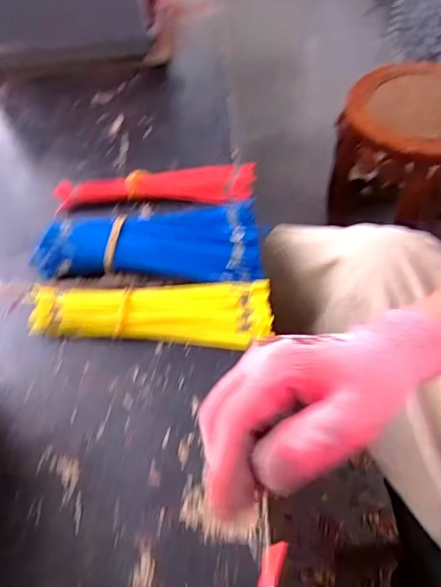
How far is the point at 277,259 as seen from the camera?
21.98 inches

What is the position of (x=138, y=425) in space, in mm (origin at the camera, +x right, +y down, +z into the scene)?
(-72, 116, 404)

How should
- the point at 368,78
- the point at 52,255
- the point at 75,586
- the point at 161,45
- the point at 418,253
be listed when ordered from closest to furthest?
the point at 75,586 → the point at 418,253 → the point at 52,255 → the point at 161,45 → the point at 368,78

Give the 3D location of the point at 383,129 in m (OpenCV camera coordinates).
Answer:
(0.306, -0.308, 0.866)

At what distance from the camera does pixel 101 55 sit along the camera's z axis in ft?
2.491

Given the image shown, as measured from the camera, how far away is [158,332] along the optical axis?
1.485ft

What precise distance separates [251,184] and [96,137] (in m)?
0.258

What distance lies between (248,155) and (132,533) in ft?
3.782

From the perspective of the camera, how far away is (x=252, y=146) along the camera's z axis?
1.343 meters

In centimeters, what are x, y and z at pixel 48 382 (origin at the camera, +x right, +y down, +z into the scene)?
(-16.7, 8.7, 44.8)

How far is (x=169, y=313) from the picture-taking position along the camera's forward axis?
0.453m

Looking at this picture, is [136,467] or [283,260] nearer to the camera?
[136,467]

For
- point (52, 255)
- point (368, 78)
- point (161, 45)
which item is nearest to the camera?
point (52, 255)

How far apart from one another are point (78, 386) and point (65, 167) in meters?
0.341

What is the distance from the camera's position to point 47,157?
2.129ft

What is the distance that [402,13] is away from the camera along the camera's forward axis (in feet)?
4.501

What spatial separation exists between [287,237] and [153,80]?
0.371m

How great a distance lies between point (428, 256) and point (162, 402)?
0.945 feet

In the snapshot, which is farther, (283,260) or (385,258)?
(283,260)

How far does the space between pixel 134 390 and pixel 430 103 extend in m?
0.824

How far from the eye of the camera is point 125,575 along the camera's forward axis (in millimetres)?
345

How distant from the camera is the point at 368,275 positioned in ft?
1.519

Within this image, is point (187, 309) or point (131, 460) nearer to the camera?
point (131, 460)
